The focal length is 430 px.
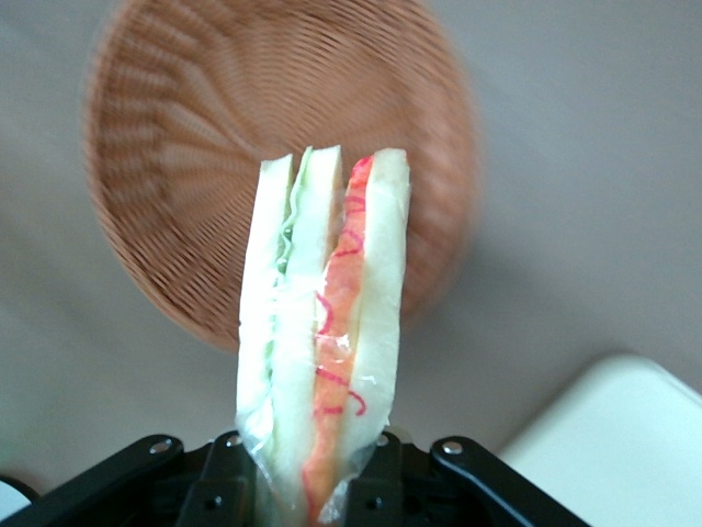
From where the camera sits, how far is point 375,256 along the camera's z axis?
119mm

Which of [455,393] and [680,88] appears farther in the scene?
[455,393]

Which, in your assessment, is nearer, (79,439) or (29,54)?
(29,54)

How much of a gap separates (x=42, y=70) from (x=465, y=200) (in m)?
0.389

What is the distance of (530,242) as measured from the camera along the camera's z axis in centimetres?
32.4

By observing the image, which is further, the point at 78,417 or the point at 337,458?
the point at 78,417

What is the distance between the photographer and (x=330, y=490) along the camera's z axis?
9.1 cm

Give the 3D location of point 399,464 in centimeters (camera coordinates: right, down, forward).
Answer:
(1.1, 4.7, 10.3)

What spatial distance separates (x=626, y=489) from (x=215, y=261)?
1.306 feet

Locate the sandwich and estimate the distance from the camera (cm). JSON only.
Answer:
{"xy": [324, 331], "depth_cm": 11.0}

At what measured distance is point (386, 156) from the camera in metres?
0.134

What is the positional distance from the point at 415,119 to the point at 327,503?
0.269 meters

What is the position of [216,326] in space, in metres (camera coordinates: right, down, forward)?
(-0.113, 0.047, 0.348)

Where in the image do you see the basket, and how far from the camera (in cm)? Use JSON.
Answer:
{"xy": [187, 165], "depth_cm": 35.8}

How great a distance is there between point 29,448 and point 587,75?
682 millimetres

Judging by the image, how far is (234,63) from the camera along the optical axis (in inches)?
13.01

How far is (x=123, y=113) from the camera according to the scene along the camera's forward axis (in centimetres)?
33.0

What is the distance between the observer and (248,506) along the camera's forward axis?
0.277ft

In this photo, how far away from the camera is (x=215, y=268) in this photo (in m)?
0.371
